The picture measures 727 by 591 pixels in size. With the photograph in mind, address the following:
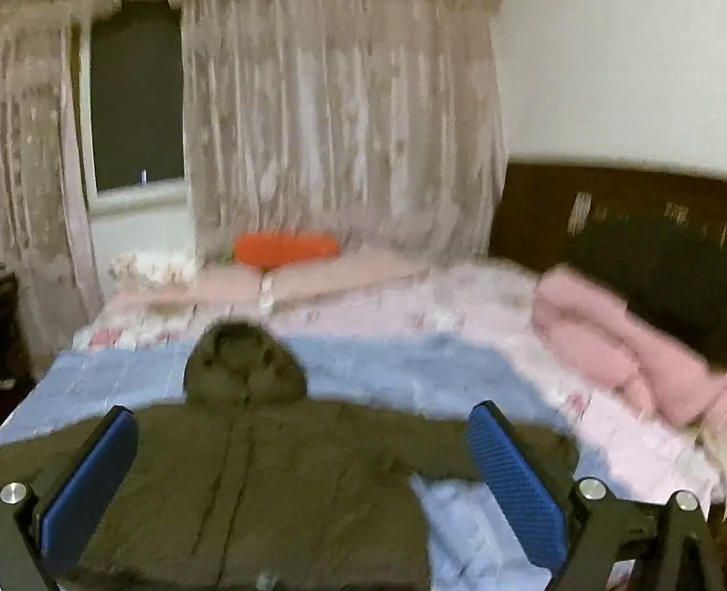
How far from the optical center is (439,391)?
907 millimetres

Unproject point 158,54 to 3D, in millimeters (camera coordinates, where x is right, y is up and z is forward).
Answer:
(-995, 1243, 1526)

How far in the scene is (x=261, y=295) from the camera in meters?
1.543

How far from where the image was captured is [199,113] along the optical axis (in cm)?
158.0

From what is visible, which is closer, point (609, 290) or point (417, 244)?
point (609, 290)

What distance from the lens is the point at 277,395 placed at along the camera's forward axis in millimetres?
824

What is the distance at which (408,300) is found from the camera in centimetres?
152.4

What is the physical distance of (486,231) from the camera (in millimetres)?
2134

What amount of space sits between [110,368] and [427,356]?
3.037 ft

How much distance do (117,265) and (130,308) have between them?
210 millimetres

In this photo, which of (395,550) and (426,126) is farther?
(426,126)

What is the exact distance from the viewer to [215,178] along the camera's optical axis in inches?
66.98

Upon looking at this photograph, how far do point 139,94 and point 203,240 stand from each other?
2.844ft

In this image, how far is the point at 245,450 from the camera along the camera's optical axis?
0.683 meters

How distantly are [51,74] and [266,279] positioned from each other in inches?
60.72

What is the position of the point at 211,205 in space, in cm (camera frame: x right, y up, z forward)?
(-71.0, 43.0, 173.7)

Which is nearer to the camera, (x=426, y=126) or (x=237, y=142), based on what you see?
(x=237, y=142)
